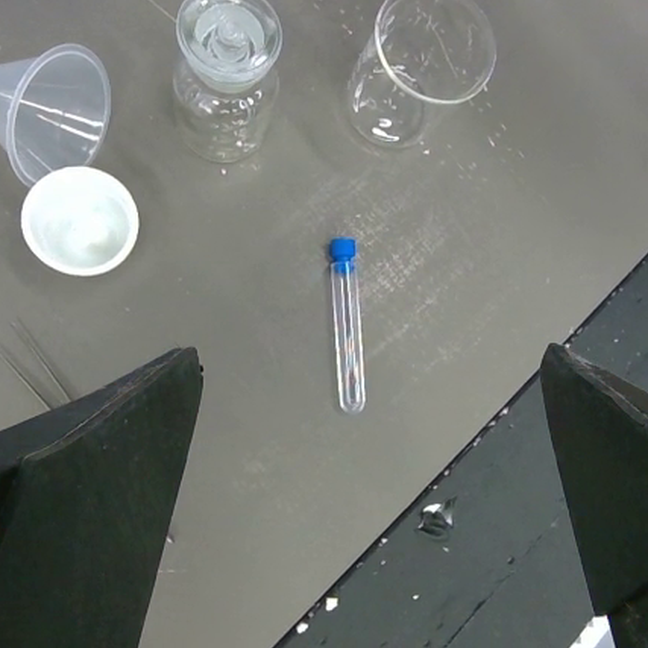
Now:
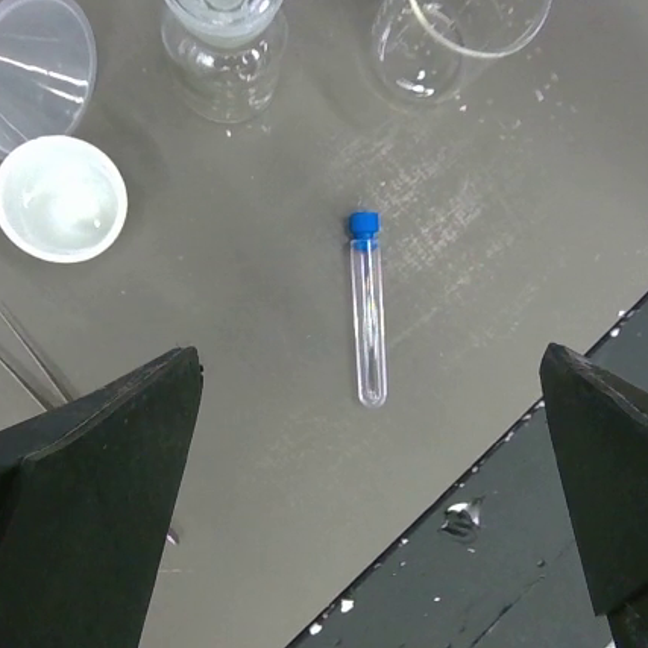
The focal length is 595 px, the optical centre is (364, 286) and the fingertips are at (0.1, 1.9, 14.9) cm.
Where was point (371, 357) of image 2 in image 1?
[351, 369]
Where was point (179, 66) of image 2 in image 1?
[186, 109]
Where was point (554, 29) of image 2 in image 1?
[500, 88]
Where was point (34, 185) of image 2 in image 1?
[57, 209]
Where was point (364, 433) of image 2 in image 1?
[345, 438]
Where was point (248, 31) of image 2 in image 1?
[249, 78]
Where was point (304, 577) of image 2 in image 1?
[291, 576]
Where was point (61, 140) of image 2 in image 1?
[82, 170]
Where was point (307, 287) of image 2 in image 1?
[292, 305]
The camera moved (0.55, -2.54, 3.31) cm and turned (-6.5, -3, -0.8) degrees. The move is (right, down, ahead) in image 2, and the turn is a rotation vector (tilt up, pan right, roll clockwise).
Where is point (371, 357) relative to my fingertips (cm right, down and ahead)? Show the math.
Same point in image 1: (351, 369)
Lens distortion: small
Corrected for the turn = (351, 369) rotated by (6.5, 3, 0.8) degrees = (381, 301)
Disparity in y = 301 - 357 = -56 px
Pixels from centre = 301 - 286 = 15 px
Depth = (focal length * move down - pixels from centre * move ahead) / disparity = (595 * (-2.54) - 15 * 3.31) / (-56) = (-1511.3 - 49.65) / (-56) = -1560.95 / (-56) = 27.9 cm
Right of the camera = (x - centre x) * depth / focal length = (371 - 364) * 27.9 / 595 = 0.3 cm
Down from the camera = (y - centre y) * depth / focal length = (357 - 286) * 27.9 / 595 = 3.3 cm
From the fingertips = (right, down, depth) - fingertips = (0.3, 3.3, 27.9) - (0.1, 1.9, 14.9) = (0.2, 1.4, 13.0) cm
Would the fingertips close on that exact spot? no
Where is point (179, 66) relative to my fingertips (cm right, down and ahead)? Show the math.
Same point in image 1: (186, 109)
Lens distortion: small
Corrected for the turn = (186, 109) rotated by (6.5, 3, 0.8) degrees = (216, 33)
Disparity in x = 216 - 179 = 37 px
Pixels from centre = 216 - 364 = -148 px
Depth = (focal length * move right - pixels from centre * move ahead) / disparity = (595 * 0.55 - (-148) * 3.31) / 37 = (327.25 - (-489.88)) / 37 = 817.13 / 37 = 22.1 cm
Right of the camera = (x - centre x) * depth / focal length = (179 - 364) * 22.1 / 595 = -6.9 cm
Down from the camera = (y - centre y) * depth / focal length = (66 - 286) * 22.1 / 595 = -8.2 cm
From the fingertips = (right, down, depth) - fingertips = (-6.9, -8.2, 22.1) - (0.1, 1.9, 14.9) = (-7.0, -10.1, 7.2) cm
Would the fingertips close on that exact spot? no
